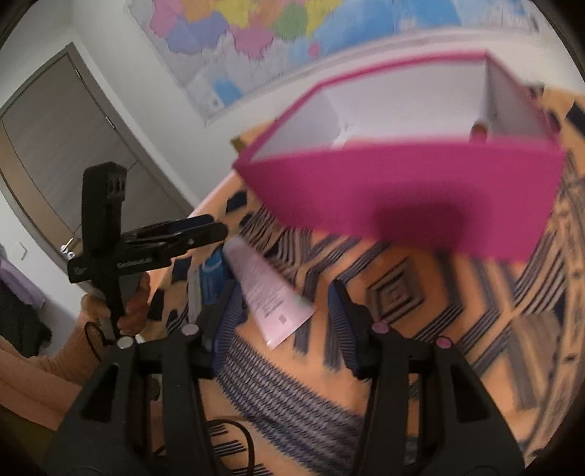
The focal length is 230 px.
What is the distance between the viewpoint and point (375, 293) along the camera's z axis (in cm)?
16.6

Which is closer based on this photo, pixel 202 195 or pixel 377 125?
pixel 377 125

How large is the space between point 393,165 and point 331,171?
1.95 inches

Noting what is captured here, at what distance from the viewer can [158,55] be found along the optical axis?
508mm

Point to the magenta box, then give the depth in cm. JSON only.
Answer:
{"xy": [402, 204], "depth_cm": 14.4}

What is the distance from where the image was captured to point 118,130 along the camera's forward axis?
1011 millimetres

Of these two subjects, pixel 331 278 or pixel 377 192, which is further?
pixel 331 278

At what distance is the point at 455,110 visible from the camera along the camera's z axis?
222 mm

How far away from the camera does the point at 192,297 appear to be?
0.246m

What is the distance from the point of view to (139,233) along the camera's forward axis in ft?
0.747

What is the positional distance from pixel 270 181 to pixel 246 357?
6.74 inches

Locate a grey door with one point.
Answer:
[55,146]

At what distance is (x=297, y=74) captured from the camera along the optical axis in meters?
0.384

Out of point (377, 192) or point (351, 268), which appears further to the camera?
point (351, 268)

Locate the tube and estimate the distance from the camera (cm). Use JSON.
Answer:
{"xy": [270, 293], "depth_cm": 20.3}

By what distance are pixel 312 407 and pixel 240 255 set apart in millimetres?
174

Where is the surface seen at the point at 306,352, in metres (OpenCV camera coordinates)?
(0.018, 0.098, 0.161)

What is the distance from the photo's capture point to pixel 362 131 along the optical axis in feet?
1.124

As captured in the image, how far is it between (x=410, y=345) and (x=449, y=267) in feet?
0.375

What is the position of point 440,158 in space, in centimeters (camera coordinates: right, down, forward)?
(8.6, -3.9, 9.7)

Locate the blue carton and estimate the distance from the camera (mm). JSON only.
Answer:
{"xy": [214, 271], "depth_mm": 257}
